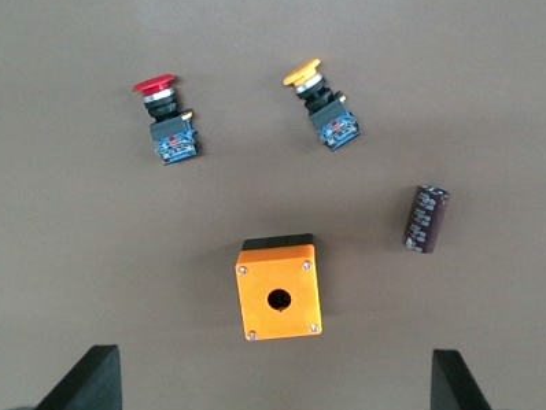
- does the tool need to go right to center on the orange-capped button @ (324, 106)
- Yes.
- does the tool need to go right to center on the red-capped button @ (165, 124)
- No.
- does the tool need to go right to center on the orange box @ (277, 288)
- No.
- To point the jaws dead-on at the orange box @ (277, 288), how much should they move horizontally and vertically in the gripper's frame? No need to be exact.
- Left: 2cm and down: 9cm.
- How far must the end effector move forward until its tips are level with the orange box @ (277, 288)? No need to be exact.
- 31cm.
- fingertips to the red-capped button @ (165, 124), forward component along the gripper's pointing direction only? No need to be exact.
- 33cm.
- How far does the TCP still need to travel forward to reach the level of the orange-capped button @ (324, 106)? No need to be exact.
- 33cm.
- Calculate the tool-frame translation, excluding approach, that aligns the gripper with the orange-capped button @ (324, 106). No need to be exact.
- Right: 2cm and up: 8cm.
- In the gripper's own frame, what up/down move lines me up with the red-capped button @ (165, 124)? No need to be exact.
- Up: 6cm.
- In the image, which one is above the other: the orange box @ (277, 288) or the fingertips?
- The orange box @ (277, 288).
